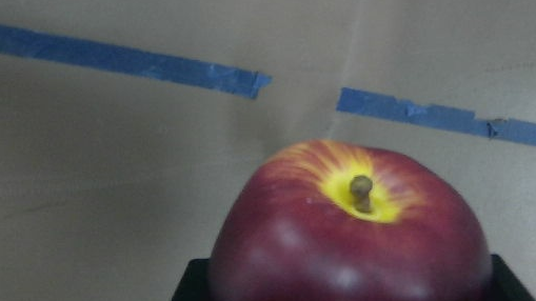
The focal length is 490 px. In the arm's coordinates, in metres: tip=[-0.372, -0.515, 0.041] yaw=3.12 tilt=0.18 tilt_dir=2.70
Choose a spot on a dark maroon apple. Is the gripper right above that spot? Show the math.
Dark maroon apple: at (346, 247)
Spot straight below the gripper: (341, 272)
Gap right in the image ≈ -0.003 m
Gap up in the image ≈ 0.021 m
Image right, in the arm's axes = (cos(yaw), sin(yaw)) = (cos(3.12), sin(3.12)) = (-1.000, 0.022)
Image up, in the arm's axes = (-sin(yaw), cos(yaw)) = (-0.022, -1.000)
Move = gap right · image right + gap up · image up = -0.003 · (-1.000, 0.022) + 0.021 · (-0.022, -1.000) = (0.003, -0.021) m
New position = tip + move = (-0.372, -0.515) + (0.003, -0.021) = (-0.369, -0.536) m
Length of the move = √(0.003² + (-0.021)²) = 0.021 m
Lined up (within 0.02 m)? 0.021 ≥ 0.02, so no
